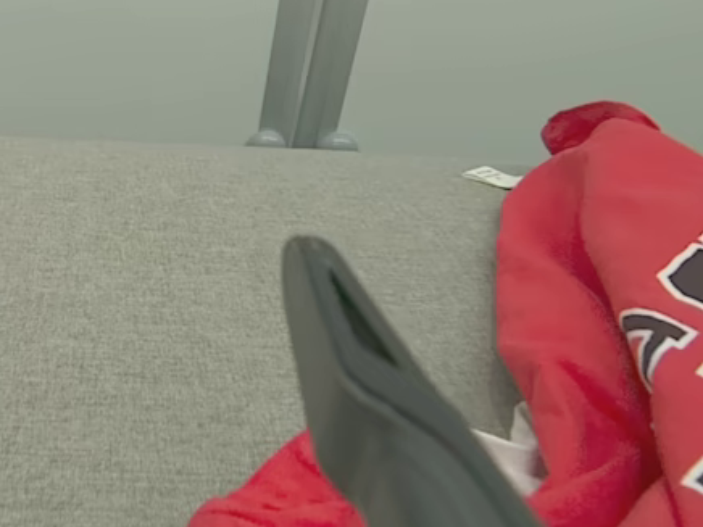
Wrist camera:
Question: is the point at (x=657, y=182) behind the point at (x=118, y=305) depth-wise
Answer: yes

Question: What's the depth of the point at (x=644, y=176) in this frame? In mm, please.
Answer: about 342 mm

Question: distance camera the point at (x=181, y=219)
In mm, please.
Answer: about 344 mm

